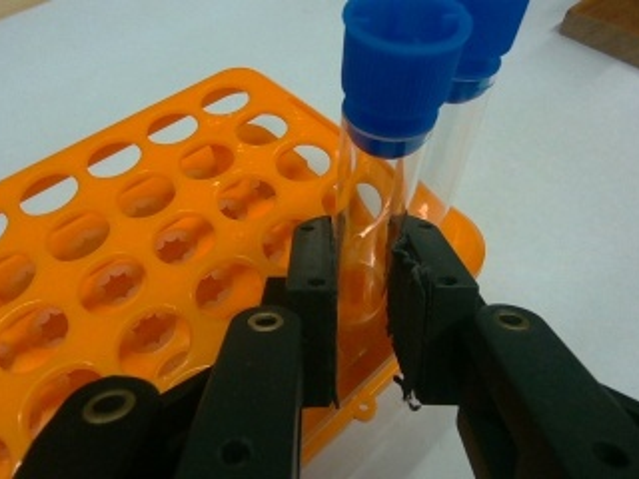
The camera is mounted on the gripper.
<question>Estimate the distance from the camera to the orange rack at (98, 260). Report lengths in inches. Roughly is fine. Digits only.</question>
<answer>5</answer>
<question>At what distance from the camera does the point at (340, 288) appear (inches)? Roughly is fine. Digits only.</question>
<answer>4</answer>
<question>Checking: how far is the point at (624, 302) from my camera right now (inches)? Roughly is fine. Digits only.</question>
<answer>6</answer>
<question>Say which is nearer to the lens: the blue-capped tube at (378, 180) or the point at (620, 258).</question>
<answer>blue-capped tube at (378, 180)</answer>
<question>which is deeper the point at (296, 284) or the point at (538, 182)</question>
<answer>point at (538, 182)</answer>
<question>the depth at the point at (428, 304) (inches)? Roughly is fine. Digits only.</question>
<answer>3</answer>
